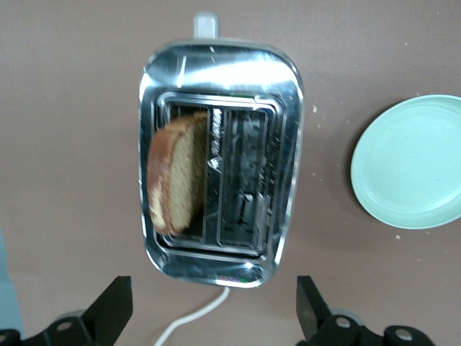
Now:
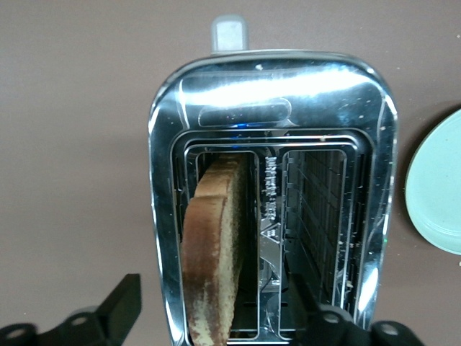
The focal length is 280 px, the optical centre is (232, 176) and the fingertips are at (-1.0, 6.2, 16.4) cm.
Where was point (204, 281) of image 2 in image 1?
[158, 175]
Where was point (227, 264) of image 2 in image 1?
[181, 179]
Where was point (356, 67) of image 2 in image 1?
[274, 55]
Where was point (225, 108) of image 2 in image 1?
[189, 75]
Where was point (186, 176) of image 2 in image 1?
[162, 120]
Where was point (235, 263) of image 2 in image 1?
[195, 191]
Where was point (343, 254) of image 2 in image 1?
[264, 186]
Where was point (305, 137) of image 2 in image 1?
[242, 100]
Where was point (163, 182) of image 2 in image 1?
[146, 121]
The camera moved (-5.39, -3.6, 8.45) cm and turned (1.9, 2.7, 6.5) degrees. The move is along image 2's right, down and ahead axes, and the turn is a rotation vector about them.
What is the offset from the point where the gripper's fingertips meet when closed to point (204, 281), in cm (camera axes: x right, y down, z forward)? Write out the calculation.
In image 1: (158, 175)
Lens distortion: small
Without the rotation = (158, 175) rotated by (-1.9, -2.7, -6.5) degrees = (145, 194)
Shift in y = 194 − 281 = -87 px
Pixels from centre = 194 − 176 = 18 px
Depth = (focal length × move down − pixels from centre × move ahead) / shift = (280 × (-3.6) − 18 × 8.45) / (-87) = (-1008 − 152.1) / (-87) = -1160.1 / (-87) = 13.3 cm
Right of the camera = (x − centre x) × depth / focal length = (204 − 232) × 13.3 / 280 = -1.3 cm
Down from the camera = (y − centre y) × depth / focal length = (281 − 176) × 13.3 / 280 = 5.0 cm
From the fingertips = (right, down, depth) − fingertips = (-1.3, 5.0, 13.3) − (-1.0, 6.2, 16.4) = (-0.3, -1.2, -3.1) cm
Would closing now pinch that exact spot? maybe
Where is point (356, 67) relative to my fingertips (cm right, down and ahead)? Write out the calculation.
In image 1: (274, 55)
Lens distortion: small
Without the rotation = (274, 55) rotated by (-1.9, -2.7, -6.5) degrees = (247, 63)
Shift in x = 247 − 356 = -109 px
Pixels from centre = 247 − 232 = 15 px
Depth = (focal length × move right − pixels from centre × move ahead) / shift = (280 × (-5.39) − 15 × 8.45) / (-109) = (-1509.2 − 126.75) / (-109) = -1635.95 / (-109) = 15.0 cm
Right of the camera = (x − centre x) × depth / focal length = (356 − 232) × 15.0 / 280 = 6.6 cm
Down from the camera = (y − centre y) × depth / focal length = (67 − 176) × 15.0 / 280 = -5.8 cm
From the fingertips = (right, down, depth) − fingertips = (6.6, -5.8, 15.0) − (-1.0, 6.2, 16.4) = (7.6, -12.0, -1.4) cm
Would closing now pinch that exact spot? no
